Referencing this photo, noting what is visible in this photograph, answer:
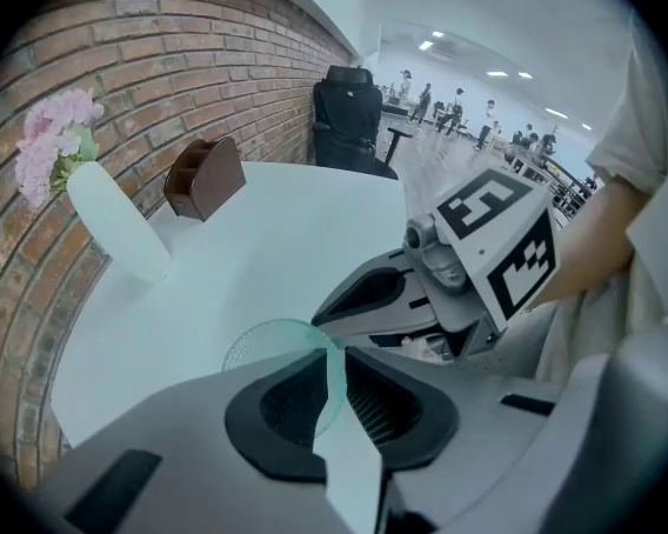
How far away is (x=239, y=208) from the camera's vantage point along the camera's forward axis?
1.072ft

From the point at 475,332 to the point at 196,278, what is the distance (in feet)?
1.08

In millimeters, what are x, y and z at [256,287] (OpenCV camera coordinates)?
(-105, 28, 231)

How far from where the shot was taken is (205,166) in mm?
258

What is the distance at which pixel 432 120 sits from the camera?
323.7cm

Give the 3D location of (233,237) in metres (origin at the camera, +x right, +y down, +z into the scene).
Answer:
(-0.174, -0.052, 0.282)

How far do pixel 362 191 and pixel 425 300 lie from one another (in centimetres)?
33.1

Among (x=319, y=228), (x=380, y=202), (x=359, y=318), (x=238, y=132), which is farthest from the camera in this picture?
(x=238, y=132)

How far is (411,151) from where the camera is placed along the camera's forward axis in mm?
2529

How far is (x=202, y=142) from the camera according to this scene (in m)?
0.29

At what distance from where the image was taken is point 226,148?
28.7cm

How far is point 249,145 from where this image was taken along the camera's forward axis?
2.000 feet

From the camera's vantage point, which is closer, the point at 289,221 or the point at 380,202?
the point at 289,221

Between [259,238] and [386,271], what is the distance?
0.732 feet

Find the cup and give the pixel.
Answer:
[273, 345]

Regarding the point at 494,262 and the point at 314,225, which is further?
the point at 314,225

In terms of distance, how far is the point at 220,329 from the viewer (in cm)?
19.3
